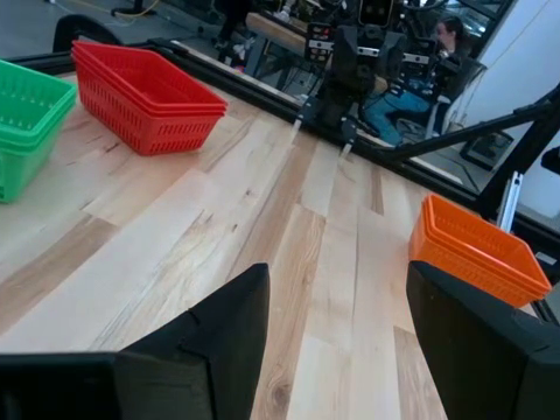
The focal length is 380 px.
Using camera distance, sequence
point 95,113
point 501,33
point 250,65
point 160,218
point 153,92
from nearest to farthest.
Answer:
point 160,218 < point 95,113 < point 153,92 < point 250,65 < point 501,33

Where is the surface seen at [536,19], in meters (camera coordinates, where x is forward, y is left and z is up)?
(3.281, -2.330, 1.737)

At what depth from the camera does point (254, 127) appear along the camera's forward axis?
652mm

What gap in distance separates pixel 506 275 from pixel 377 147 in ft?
1.323

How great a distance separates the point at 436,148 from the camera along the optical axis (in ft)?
2.432

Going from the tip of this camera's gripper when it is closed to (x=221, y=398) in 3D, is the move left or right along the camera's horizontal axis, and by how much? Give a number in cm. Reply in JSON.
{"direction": "left", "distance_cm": 2.7}

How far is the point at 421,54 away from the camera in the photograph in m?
0.534

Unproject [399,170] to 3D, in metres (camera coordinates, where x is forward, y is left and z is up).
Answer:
(0.761, -0.246, 0.080)

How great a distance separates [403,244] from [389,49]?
27.2 cm

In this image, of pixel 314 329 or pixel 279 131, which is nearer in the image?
pixel 314 329

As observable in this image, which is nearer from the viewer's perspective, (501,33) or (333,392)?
(333,392)

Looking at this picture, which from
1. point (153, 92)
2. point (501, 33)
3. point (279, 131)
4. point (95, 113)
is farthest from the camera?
point (501, 33)

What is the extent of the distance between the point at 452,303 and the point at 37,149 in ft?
1.007

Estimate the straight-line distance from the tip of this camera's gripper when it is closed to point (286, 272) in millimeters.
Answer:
264

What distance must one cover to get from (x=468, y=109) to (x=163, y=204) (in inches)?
159.77

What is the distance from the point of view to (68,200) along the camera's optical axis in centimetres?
33.6

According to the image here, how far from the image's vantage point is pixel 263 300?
0.302 feet

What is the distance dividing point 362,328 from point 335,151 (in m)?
0.439

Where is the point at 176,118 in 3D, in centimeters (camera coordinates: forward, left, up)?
(42.3, 11.3, 10.0)

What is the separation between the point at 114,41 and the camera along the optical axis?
629 millimetres

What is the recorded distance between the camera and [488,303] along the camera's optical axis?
0.074m

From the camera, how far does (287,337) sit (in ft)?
0.990

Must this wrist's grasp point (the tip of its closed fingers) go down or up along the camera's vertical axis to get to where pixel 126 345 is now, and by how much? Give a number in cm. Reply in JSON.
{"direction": "down", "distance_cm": 6.7}

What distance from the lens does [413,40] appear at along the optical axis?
527 mm

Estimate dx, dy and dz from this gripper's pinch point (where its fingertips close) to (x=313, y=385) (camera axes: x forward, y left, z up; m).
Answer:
(0.166, -0.008, -0.109)

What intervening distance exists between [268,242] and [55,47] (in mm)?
498
